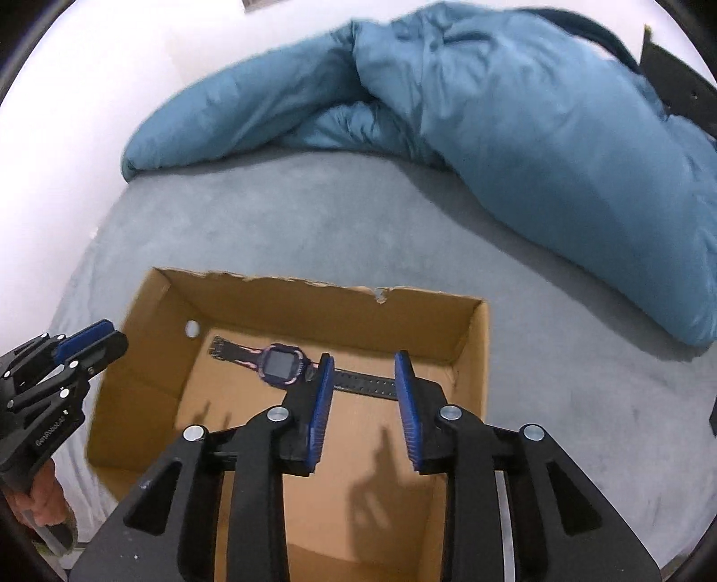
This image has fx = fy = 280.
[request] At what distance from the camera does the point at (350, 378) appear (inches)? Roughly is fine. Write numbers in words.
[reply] Nine inches.
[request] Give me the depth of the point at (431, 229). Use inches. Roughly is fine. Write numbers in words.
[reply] Fourteen inches.
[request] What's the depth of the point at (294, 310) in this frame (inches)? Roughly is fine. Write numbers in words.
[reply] Nine inches.
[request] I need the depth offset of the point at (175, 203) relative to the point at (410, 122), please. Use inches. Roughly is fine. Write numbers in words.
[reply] Eight inches.
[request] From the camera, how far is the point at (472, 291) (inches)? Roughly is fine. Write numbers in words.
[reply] Eleven inches.
